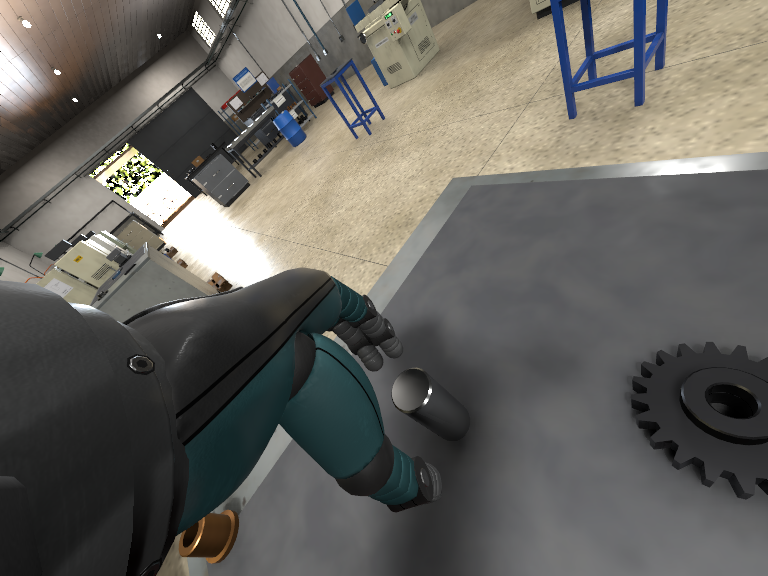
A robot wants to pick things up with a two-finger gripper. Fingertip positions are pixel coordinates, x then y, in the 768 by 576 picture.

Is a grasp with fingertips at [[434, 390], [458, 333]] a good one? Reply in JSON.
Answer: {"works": false, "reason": "finger_hits_object"}

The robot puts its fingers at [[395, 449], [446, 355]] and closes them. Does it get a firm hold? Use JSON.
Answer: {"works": true}

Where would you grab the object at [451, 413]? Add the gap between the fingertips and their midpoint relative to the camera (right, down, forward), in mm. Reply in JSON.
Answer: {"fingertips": [[410, 437], [451, 374]], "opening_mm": 52, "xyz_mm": [34, 83, 207]}

